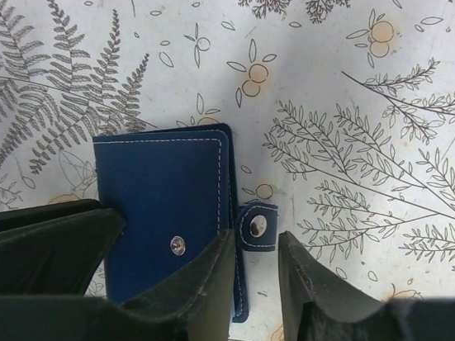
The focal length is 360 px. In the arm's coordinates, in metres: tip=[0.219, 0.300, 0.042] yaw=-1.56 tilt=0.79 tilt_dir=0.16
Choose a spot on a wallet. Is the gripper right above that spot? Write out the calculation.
Wallet: at (165, 168)
Going straight down, the gripper lands at: (260, 234)
Error right in the picture ≈ -0.043 m
Error up in the picture ≈ 0.029 m
Picture right, in the arm's axes = (cos(yaw), sin(yaw)) = (cos(-1.56), sin(-1.56)) = (0.011, -1.000)
Picture up, in the arm's axes = (-sin(yaw), cos(yaw)) = (1.000, 0.011)
Move = error right × picture right + error up × picture up = -0.043 × (0.011, -1.000) + 0.029 × (1.000, 0.011) = (0.029, 0.043) m
Target = tip + move = (0.219, 0.300) + (0.029, 0.043) = (0.248, 0.343) m
Length of the move = √(0.029² + 0.043²) = 0.052 m
Lined up (within 0.02 m)? 0.052 ≥ 0.02, so no
